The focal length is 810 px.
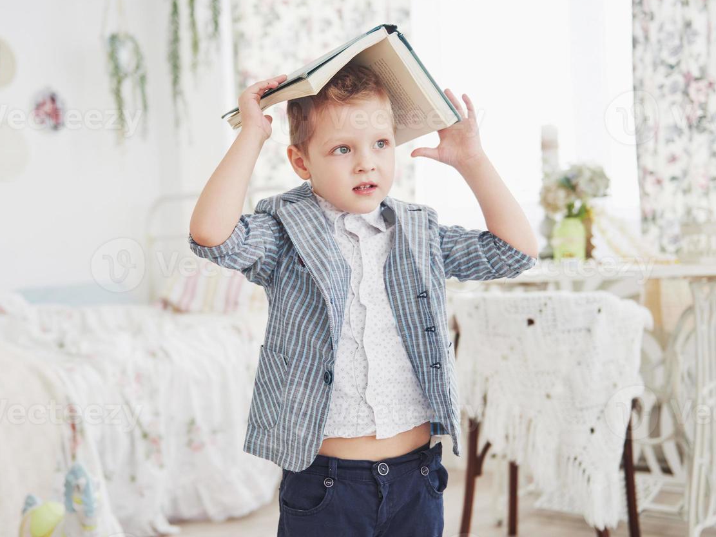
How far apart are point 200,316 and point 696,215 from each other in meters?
1.90

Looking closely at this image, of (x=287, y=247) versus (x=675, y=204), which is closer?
(x=287, y=247)

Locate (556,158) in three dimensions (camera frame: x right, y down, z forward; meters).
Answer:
(0.69, -0.38, 2.84)

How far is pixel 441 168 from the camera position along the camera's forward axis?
3434 mm

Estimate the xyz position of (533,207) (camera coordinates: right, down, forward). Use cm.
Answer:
(69, -24, 323)

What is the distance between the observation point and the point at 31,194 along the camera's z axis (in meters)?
3.63

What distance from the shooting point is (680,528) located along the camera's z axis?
2.37 m

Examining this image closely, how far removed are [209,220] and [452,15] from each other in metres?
2.67

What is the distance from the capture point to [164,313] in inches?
137

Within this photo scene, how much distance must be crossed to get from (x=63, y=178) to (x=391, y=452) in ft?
10.3

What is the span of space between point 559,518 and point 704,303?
2.59 ft

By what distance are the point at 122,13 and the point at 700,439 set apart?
10.9 feet

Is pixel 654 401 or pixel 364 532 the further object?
pixel 654 401

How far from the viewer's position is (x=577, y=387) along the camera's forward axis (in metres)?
1.95

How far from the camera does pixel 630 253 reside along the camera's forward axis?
8.61ft

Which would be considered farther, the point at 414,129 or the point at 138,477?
the point at 138,477

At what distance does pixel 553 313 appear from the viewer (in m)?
1.97

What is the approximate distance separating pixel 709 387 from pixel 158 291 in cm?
273

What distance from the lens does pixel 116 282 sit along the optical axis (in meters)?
4.05

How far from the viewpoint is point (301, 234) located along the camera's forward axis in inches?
41.2

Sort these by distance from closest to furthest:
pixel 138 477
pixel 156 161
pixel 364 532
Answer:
pixel 364 532
pixel 138 477
pixel 156 161

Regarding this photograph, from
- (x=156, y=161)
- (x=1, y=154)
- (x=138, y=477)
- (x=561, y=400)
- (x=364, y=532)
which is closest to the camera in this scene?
(x=364, y=532)

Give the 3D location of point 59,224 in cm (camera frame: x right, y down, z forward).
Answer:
(-140, -21, 376)
